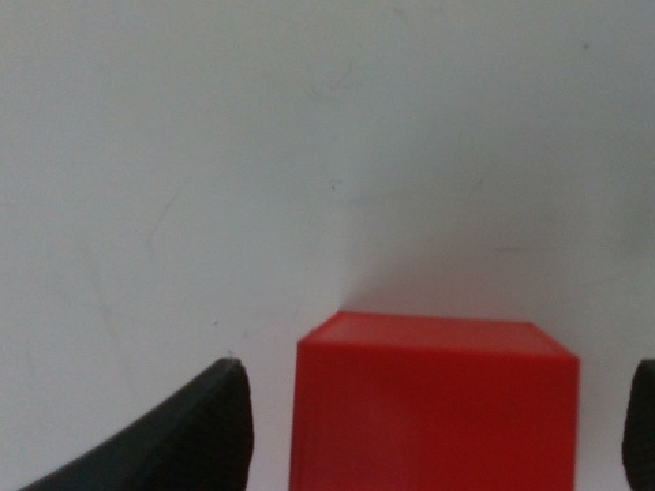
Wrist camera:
Which way and how far, on each of its three axes, should the hand travel to reach the red cube located at x=435, y=397? I need it in mm. Answer in JSON. Positive means right and down and forward. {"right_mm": -1, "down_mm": -8, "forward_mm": -8}
